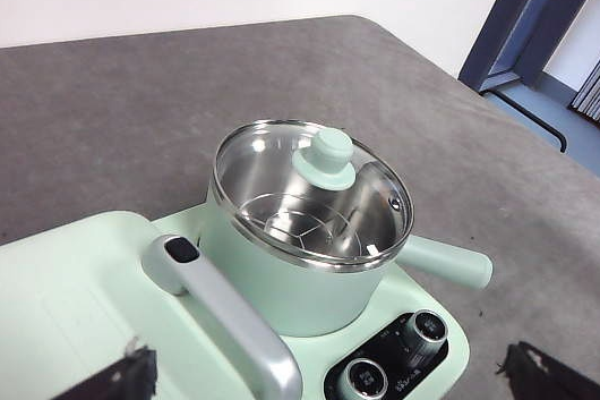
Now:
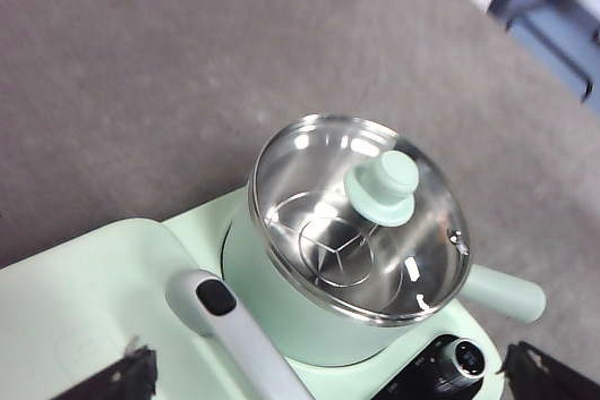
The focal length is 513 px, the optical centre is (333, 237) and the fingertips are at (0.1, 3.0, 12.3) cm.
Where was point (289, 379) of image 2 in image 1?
[248, 311]
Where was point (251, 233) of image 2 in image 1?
[218, 212]
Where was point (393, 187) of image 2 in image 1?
[331, 153]
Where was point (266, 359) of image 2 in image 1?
[227, 295]
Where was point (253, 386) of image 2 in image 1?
[216, 319]
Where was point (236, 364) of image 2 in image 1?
[203, 307]
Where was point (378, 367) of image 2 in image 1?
[346, 337]
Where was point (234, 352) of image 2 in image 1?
[199, 294]
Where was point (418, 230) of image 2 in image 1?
[365, 204]
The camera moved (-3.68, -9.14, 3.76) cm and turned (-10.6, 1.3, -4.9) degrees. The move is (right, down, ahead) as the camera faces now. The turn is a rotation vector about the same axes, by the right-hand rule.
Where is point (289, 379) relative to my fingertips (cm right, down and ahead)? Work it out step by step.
In image 1: (248, 311)
Lens distortion: small
Without the rotation = (248, 311) rotated by (10.6, -1.3, 4.9) degrees = (235, 208)
Disparity in y = 208 − 379 = -171 px
Pixels from centre = 208 − 237 = -29 px
Depth = (focal length × move down − pixels from centre × move ahead) ÷ disparity = (513 × (-9.14) − (-29) × 3.76) ÷ (-171) = (-4688.82 − (-109.04)) ÷ (-171) = -4579.78 ÷ (-171) = 26.8 cm
Right of the camera = (x − centre x) × depth ÷ focal length = (289 − 333) × 26.8 ÷ 513 = -2.3 cm
Down from the camera = (y − centre y) × depth ÷ focal length = (379 − 237) × 26.8 ÷ 513 = 7.4 cm
Offset = (right, down, depth) − fingertips = (-2.3, 7.4, 26.8) − (0.1, 3.0, 12.3) = (-2.4, 4.4, 14.5) cm
If I closed now, would that point be between the fingertips? no
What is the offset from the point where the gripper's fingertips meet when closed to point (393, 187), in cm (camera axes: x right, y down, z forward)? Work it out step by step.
In image 1: (331, 153)
Lens distortion: small
Without the rotation = (331, 153) rotated by (10.6, -1.3, 4.9) degrees = (331, 51)
Disparity in y = 51 − 187 = -136 px
Pixels from centre = 51 − 237 = -186 px
Depth = (focal length × move down − pixels from centre × move ahead) ÷ disparity = (513 × (-9.14) − (-186) × 3.76) ÷ (-136) = (-4688.82 − (-699.36)) ÷ (-136) = -3989.46 ÷ (-136) = 29.3 cm
Right of the camera = (x − centre x) × depth ÷ focal length = (393 − 333) × 29.3 ÷ 513 = 3.4 cm
Down from the camera = (y − centre y) × depth ÷ focal length = (187 − 237) × 29.3 ÷ 513 = -2.9 cm
Offset = (right, down, depth) − fingertips = (3.4, -2.9, 29.3) − (0.1, 3.0, 12.3) = (3.3, -5.9, 17.0) cm
If I closed now, would that point be between the fingertips? no
